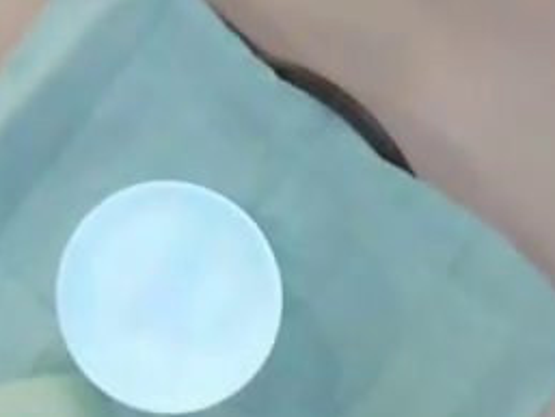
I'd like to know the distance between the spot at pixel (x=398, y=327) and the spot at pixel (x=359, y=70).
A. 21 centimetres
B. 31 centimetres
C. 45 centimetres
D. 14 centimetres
D
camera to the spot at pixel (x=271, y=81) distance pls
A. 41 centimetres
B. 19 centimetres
A
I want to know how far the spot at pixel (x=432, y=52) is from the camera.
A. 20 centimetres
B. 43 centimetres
B
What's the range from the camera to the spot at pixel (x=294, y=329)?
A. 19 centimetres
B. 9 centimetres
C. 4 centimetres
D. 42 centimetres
D
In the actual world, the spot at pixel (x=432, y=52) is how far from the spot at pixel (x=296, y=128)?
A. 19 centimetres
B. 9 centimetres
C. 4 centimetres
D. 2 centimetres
B
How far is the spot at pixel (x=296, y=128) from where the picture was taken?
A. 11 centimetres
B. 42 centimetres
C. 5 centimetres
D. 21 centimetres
B
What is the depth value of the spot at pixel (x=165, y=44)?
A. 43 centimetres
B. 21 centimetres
A
